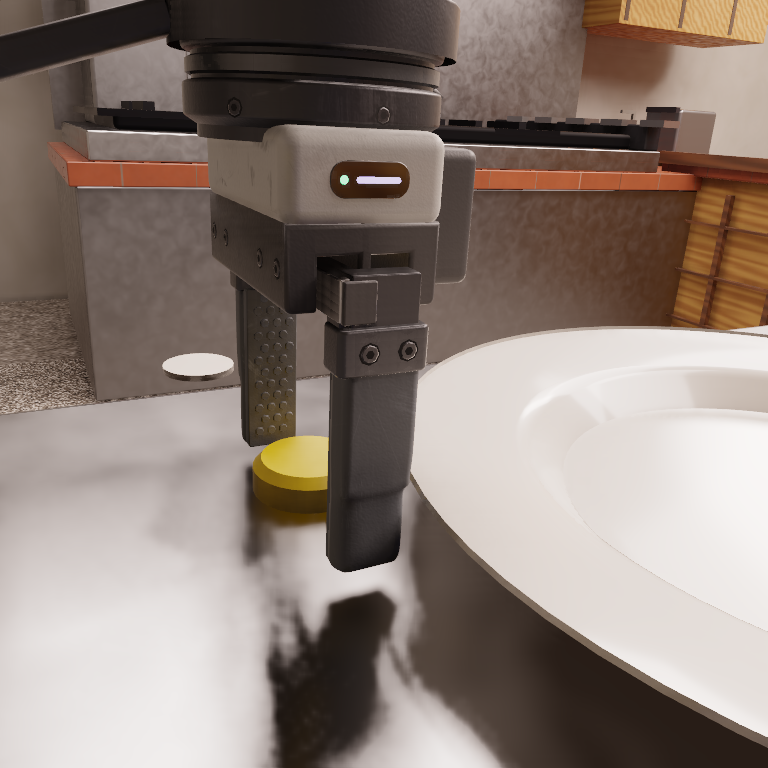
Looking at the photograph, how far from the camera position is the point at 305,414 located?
29.0cm

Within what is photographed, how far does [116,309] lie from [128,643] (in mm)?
2597

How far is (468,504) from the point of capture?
0.181 m

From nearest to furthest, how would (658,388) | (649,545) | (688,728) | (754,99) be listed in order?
1. (688,728)
2. (649,545)
3. (658,388)
4. (754,99)

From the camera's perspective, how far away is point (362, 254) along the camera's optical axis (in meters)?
0.161

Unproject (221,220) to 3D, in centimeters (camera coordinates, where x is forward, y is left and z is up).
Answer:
(19.9, 4.5, 4.6)

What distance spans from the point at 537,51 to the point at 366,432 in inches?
190.89

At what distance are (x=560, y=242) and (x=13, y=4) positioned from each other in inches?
114.71

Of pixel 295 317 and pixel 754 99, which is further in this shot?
pixel 754 99

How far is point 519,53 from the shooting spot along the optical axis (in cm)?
438.3

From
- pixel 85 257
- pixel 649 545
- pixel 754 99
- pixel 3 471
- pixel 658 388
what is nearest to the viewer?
pixel 649 545

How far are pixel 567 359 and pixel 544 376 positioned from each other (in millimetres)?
25

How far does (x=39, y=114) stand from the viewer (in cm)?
369.0

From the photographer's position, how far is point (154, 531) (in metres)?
0.204

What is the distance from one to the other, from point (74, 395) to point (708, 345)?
2.717 m

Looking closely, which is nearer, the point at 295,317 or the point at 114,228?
the point at 295,317

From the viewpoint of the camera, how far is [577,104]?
15.398 ft

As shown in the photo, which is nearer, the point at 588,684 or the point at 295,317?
the point at 588,684

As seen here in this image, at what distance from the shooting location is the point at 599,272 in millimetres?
3538

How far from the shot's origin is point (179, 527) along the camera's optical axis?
207 millimetres

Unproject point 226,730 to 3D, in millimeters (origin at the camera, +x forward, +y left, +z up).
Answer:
(140, 31, -68)

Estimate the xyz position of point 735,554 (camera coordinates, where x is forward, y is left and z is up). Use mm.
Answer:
(199, -98, -48)

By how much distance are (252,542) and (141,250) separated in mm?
2537
